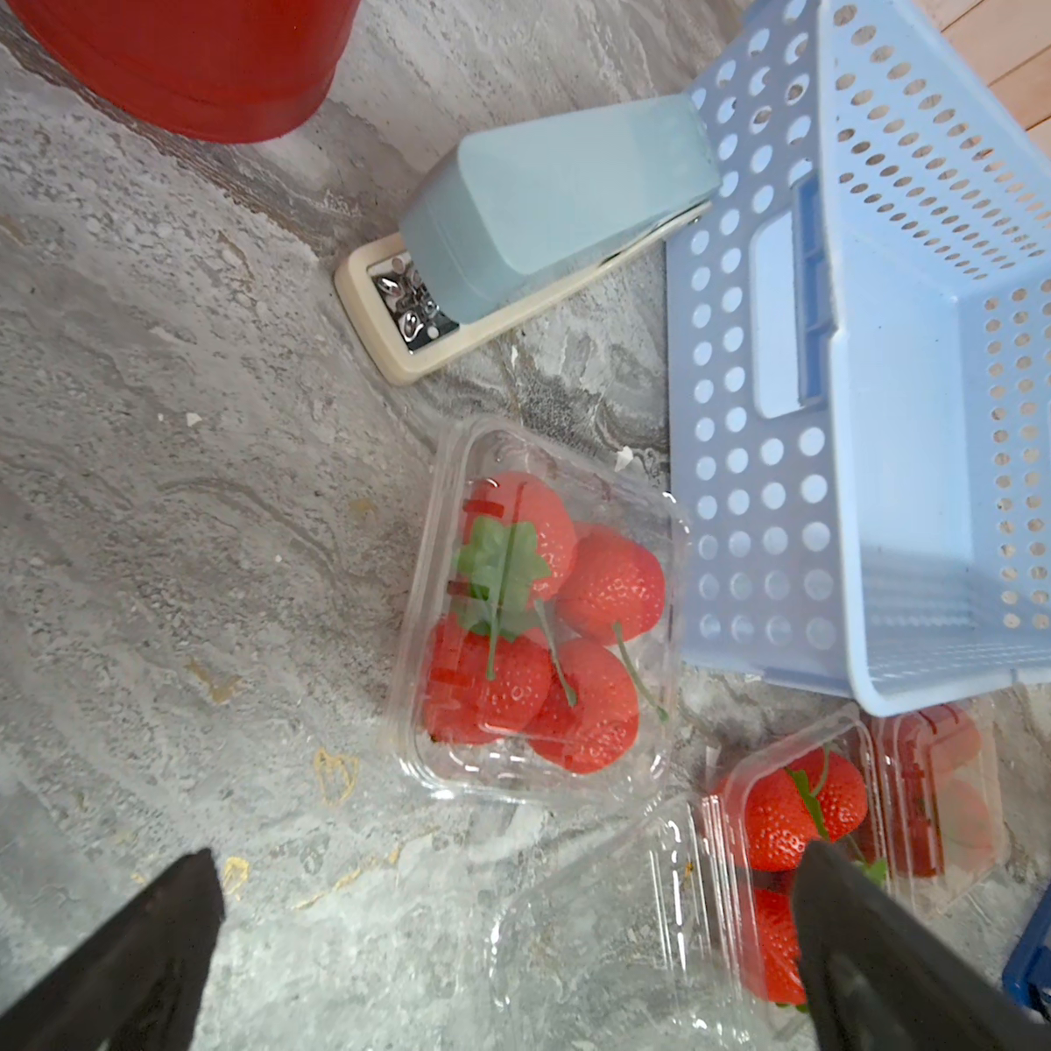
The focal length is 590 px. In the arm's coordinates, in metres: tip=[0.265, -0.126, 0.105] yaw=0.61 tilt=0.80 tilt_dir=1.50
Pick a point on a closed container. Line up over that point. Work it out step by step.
Closed container: pixel (543, 630)
Spot straight below the gripper: (330, 757)
Offset right in the image ≈ 0.048 m
Offset up in the image ≈ 0.034 m
Image right, in the arm's axes = (cos(yaw), sin(yaw)) = (cos(0.61), sin(0.61)) = (0.820, 0.573)
Image up, in the arm's axes = (-sin(yaw), cos(yaw)) = (-0.573, 0.820)
Move = offset right × image right + offset up × image up = 0.048 × (0.820, 0.573) + 0.034 × (-0.573, 0.820) = (0.020, 0.055) m
Target = tip + move = (0.265, -0.126) + (0.020, 0.055) = (0.285, -0.071) m
Distance to move = √(0.020² + 0.055²) = 0.059 m
Already lined up (within 0.02 m)? 0.059 ≥ 0.02, so no
